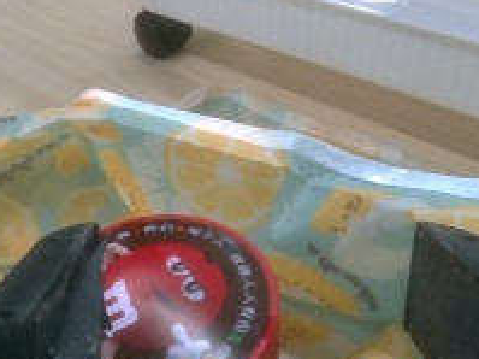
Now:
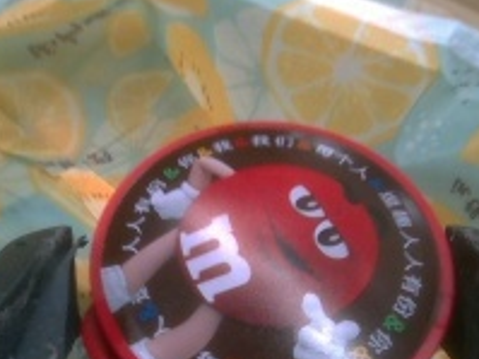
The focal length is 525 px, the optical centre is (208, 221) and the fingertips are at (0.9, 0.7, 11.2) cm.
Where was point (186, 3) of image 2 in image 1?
[107, 136]
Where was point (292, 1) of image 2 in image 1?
[179, 128]
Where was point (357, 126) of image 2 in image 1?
[244, 212]
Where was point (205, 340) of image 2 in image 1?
out of view
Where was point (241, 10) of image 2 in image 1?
[145, 138]
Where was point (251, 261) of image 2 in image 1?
[138, 308]
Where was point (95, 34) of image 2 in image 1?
[45, 162]
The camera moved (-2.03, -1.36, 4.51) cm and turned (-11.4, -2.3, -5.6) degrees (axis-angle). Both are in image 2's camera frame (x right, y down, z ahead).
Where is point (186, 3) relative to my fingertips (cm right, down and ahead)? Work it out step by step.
Same point in image 1: (107, 136)
Lens distortion: small
With the camera's turn undone = (107, 136) rotated by (11.4, 2.3, 5.6) degrees = (138, 16)
Disparity in x = 138 - 186 = -48 px
Pixels from centre = 138 - 208 = -70 px
Depth = (focal length * move right - pixels from centre * move ahead) / disparity = (525 * (-2.03) - (-70) * 4.51) / (-48) = (-1065.75 - (-315.7)) / (-48) = -750.05 / (-48) = 15.6 cm
Right of the camera = (x - centre x) * depth / focal length = (186 - 208) * 15.6 / 525 = -0.7 cm
Down from the camera = (y - centre y) * depth / focal length = (3 - 221) * 15.6 / 525 = -6.5 cm
From the fingertips = (right, down, depth) - fingertips = (-0.7, -6.5, 15.6) - (0.9, 0.7, 11.2) = (-1.6, -7.2, 4.4) cm
If I closed now, would that point be between the fingertips? no
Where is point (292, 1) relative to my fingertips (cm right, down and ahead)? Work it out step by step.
Same point in image 1: (179, 128)
Lens distortion: small
With the camera's turn undone = (179, 128) rotated by (11.4, 2.3, 5.6) degrees = (214, 14)
Disparity in x = 214 - 292 = -78 px
Pixels from centre = 214 - 208 = 6 px
Depth = (focal length * move right - pixels from centre * move ahead) / disparity = (525 * (-2.03) - 6 * 4.51) / (-78) = (-1065.75 - 27.06) / (-78) = -1092.81 / (-78) = 14.0 cm
Right of the camera = (x - centre x) * depth / focal length = (292 - 208) * 14.0 / 525 = 2.2 cm
Down from the camera = (y - centre y) * depth / focal length = (1 - 221) * 14.0 / 525 = -5.9 cm
From the fingertips = (right, down, depth) - fingertips = (2.2, -5.9, 14.0) - (0.9, 0.7, 11.2) = (1.3, -6.6, 2.8) cm
If I closed now, would that point be between the fingertips? no
